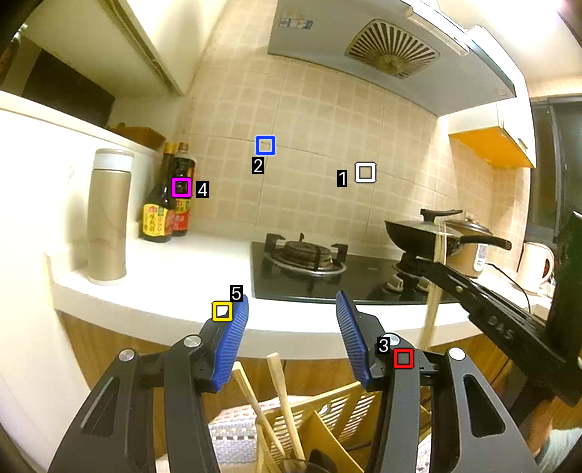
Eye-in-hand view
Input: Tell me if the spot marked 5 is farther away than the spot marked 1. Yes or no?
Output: no
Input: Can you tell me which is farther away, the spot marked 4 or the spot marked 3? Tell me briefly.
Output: The spot marked 4.
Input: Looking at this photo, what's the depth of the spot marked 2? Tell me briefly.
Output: The camera is 79.9 centimetres from the spot marked 2.
